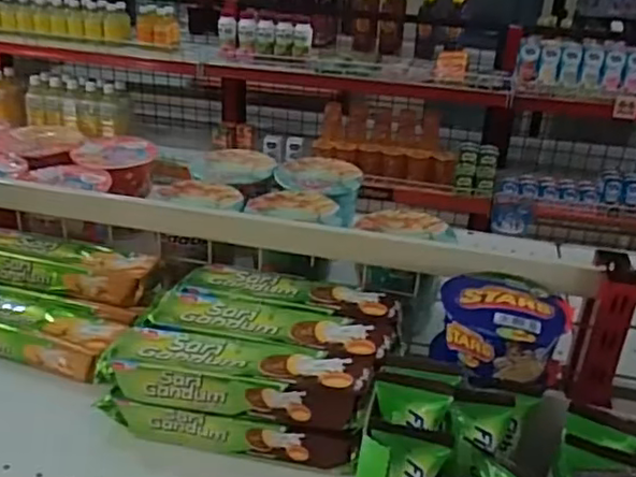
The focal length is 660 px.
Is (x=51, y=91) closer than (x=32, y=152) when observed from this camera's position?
No

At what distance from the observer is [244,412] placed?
1.698 ft

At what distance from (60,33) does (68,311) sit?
1628mm

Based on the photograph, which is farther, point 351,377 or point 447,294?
point 447,294

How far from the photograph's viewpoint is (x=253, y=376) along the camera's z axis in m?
0.509

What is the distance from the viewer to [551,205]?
5.695ft

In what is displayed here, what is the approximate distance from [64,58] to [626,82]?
1.671 m

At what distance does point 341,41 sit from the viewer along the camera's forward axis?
209.6 cm

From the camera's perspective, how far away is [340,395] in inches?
19.78

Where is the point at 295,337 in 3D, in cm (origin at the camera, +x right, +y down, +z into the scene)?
(-1.9, 8.7, 57.6)

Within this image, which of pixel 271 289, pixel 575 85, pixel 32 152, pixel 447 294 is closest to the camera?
pixel 447 294

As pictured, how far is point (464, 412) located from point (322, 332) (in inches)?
6.95

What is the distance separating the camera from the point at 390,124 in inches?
75.18

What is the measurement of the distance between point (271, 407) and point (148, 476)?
0.115m

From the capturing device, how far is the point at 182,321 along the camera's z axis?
0.587 m

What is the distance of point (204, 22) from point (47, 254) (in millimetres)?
1592

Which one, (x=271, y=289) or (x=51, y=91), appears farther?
(x=51, y=91)

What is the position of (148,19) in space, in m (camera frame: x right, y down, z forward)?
(-0.503, -0.650, 1.960)

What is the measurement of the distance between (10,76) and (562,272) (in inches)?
76.85

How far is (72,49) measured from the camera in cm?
208.5

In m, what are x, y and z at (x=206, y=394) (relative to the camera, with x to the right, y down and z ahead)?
(-0.087, 0.123, 0.516)

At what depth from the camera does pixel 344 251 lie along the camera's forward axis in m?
0.657

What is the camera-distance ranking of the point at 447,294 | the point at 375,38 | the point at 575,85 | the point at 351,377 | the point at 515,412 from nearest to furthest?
the point at 515,412, the point at 351,377, the point at 447,294, the point at 575,85, the point at 375,38
